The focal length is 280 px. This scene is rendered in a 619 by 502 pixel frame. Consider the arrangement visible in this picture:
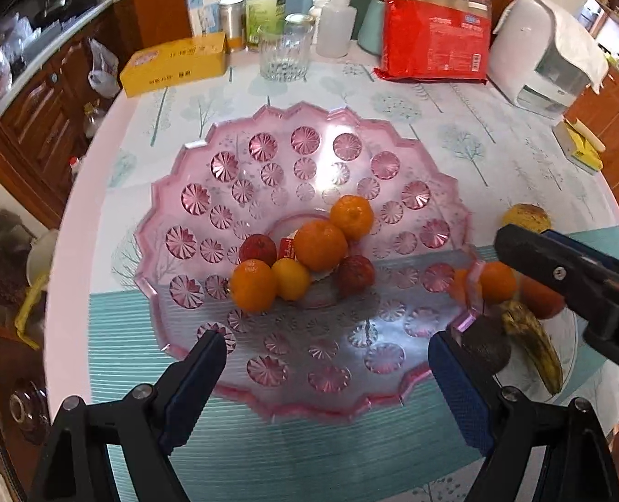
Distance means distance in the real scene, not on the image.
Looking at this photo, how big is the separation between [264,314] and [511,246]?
188 mm

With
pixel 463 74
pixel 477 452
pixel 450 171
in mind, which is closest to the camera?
pixel 477 452

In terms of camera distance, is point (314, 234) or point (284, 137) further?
point (284, 137)

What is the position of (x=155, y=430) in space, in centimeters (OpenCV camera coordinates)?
(-4.5, 5.1, 6.0)

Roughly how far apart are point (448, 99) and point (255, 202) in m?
0.411

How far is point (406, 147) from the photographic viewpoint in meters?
0.253

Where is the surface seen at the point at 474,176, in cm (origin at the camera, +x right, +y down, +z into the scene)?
(22.9, -10.7, 33.8)

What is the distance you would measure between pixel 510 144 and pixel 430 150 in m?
0.205

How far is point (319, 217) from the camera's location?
0.284 m

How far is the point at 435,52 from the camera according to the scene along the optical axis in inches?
14.50

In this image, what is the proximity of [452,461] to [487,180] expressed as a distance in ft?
1.190

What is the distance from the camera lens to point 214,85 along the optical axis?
37.7 cm

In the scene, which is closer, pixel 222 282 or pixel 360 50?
pixel 222 282

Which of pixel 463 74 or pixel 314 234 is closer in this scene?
pixel 314 234

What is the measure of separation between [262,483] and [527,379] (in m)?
0.298

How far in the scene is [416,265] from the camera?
24.0 centimetres

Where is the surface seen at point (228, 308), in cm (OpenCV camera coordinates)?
(-6.5, 4.5, 21.6)

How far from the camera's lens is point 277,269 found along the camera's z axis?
226 millimetres

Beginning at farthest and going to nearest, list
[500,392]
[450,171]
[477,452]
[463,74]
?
[463,74] > [450,171] > [477,452] > [500,392]

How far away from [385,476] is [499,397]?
0.648 ft

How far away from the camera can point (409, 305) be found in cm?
22.2

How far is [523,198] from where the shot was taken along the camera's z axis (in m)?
0.336

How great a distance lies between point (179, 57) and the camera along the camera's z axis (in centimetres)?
34.1
